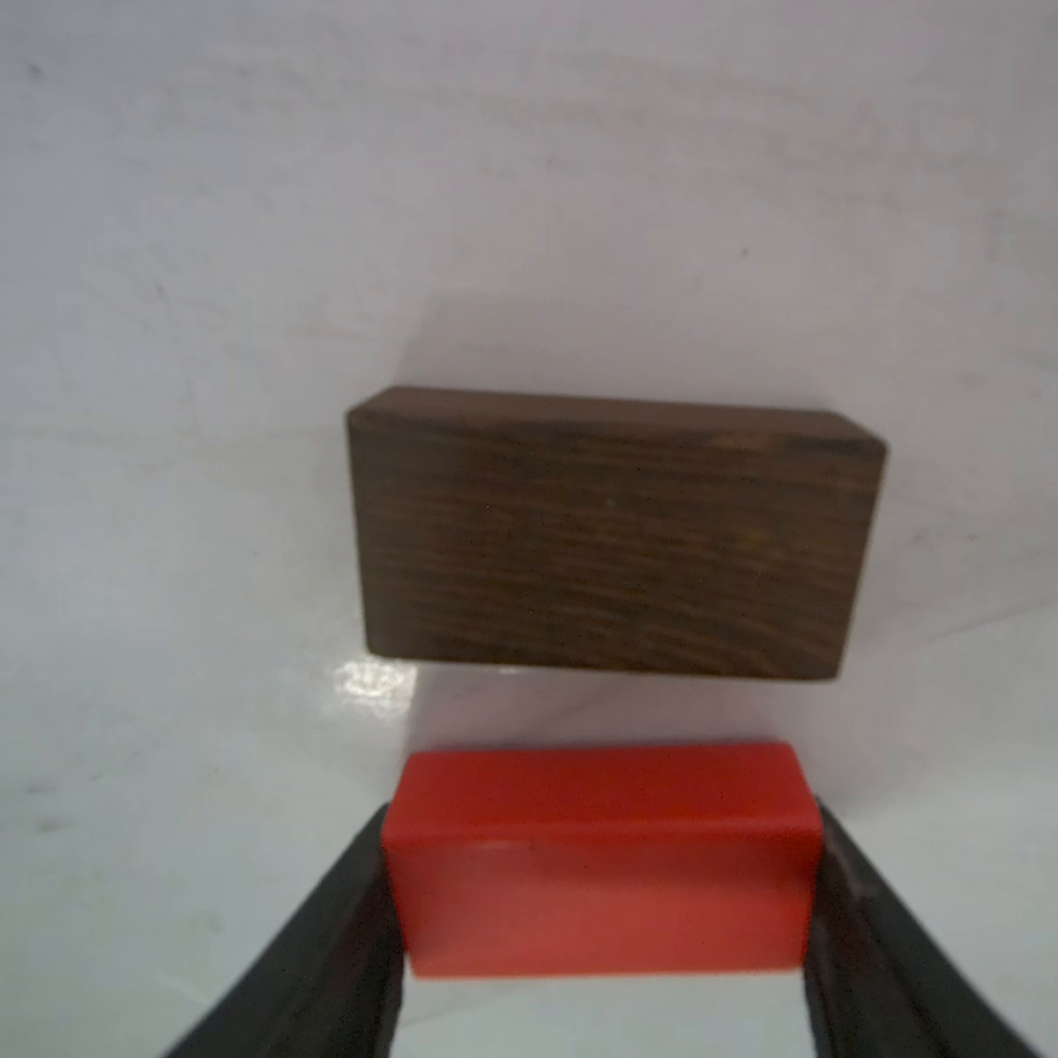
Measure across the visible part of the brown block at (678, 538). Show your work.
Actual size ≈ 5.9 cm
Endpoints: (356, 519), (863, 549)
Apparent size = √((863 - 356)² + (549 - 519)²) = 508 px
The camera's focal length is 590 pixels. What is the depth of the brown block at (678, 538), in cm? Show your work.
Distance from the camera = focal length · actual size / apparent size = 590 · 5.9 / 508 = 6.9 cm
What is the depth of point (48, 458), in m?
0.08
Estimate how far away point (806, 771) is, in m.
0.10
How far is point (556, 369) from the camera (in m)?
0.08
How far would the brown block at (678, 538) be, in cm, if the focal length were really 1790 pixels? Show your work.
Distance from the camera = focal length · actual size / apparent size = 1790 · 5.9 / 508 = 20.8 cm
